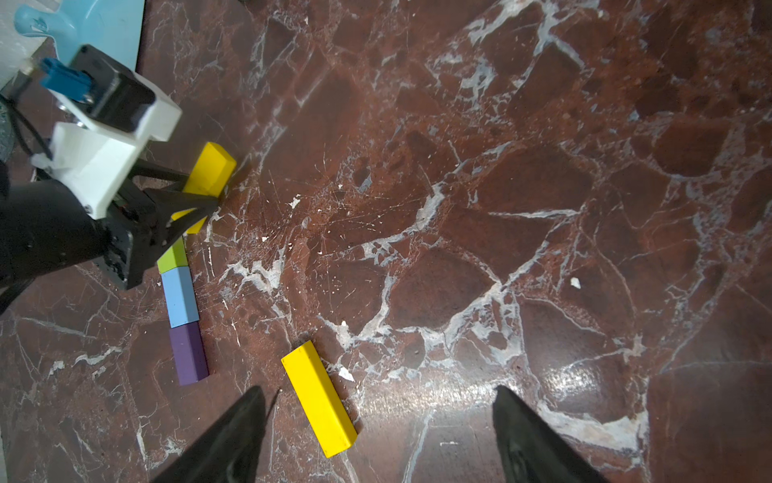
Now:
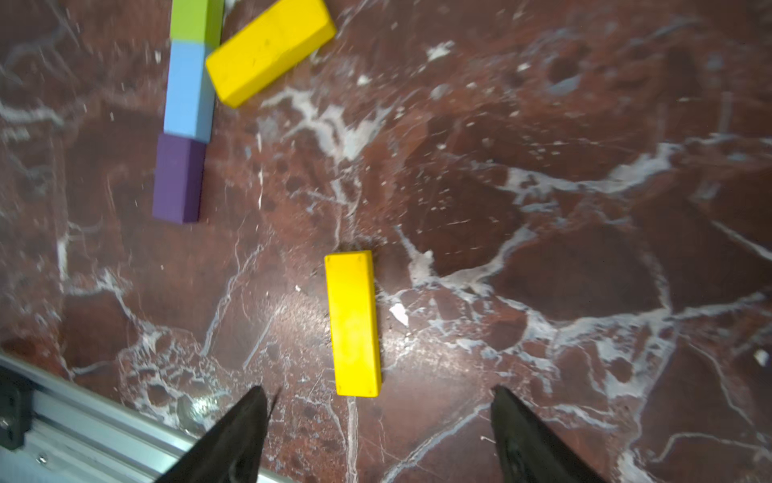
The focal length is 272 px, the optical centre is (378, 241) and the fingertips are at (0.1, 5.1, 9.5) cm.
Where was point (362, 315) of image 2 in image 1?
[317, 388]
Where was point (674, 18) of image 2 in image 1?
[399, 120]
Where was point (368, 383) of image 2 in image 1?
[341, 438]
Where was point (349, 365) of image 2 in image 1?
[324, 430]
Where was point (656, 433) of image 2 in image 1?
[549, 376]
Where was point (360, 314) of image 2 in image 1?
[316, 388]
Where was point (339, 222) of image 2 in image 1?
[286, 331]
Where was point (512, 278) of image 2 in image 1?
[397, 312]
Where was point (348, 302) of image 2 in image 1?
[306, 383]
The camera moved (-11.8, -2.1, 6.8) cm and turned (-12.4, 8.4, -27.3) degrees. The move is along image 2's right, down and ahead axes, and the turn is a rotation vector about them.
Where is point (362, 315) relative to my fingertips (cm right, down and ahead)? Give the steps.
Same point in image 1: (317, 388)
Lens distortion: small
Without the rotation = (317, 388) rotated by (12.4, -8.4, 27.3) degrees = (234, 276)
Disparity in x = 234 - 362 = -128 px
Pixels from centre = 234 - 378 = -144 px
Depth = (focal length · move right - pixels from centre · move ahead) / disparity = (272 · (-11.8) - (-144) · 6.8) / (-128) = (-3209.6 - (-979.2)) / (-128) = -2230.4 / (-128) = 17.4 cm
Right of the camera ≈ -1.0 cm
Down from the camera ≈ 4.4 cm
From the fingertips = (right, down, depth) - fingertips = (-1.0, 4.4, 17.4) - (0.1, 5.1, 9.5) = (-1.1, -0.7, 7.9) cm
Between the fingers? no
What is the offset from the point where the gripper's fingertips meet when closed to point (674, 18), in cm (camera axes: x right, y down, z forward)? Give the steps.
Same point in image 1: (399, 120)
Lens distortion: small
Without the rotation = (399, 120) rotated by (12.4, -8.4, 27.3) degrees = (434, 63)
Disparity in x = 434 - 674 = -240 px
Pixels from centre = 434 - 378 = 56 px
Depth = (focal length · move right - pixels from centre · move ahead) / disparity = (272 · (-11.8) - 56 · 6.8) / (-240) = (-3209.6 - 380.8) / (-240) = -3590.4 / (-240) = 15.0 cm
Right of the camera ≈ 16.4 cm
Down from the camera ≈ -11.5 cm
From the fingertips = (right, down, depth) - fingertips = (16.4, -11.5, 15.0) - (0.1, 5.1, 9.5) = (16.3, -16.6, 5.5) cm
Between the fingers? no
